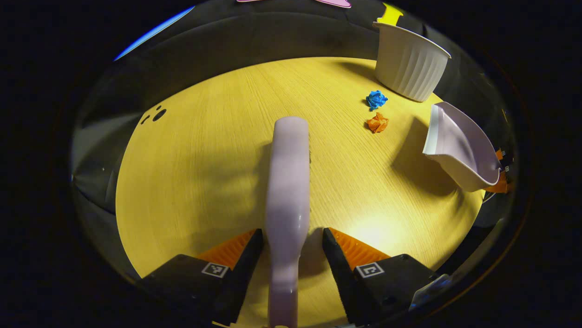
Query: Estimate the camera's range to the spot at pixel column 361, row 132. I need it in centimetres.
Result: about 18.6 cm
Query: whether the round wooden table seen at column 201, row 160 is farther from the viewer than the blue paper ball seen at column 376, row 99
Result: no
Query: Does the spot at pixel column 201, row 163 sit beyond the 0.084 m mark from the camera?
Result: yes
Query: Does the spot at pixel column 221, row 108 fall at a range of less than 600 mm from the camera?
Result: yes
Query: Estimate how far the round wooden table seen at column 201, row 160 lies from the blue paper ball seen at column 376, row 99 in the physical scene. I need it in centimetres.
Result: about 29.2 cm
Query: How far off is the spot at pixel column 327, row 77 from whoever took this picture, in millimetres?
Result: about 264 mm
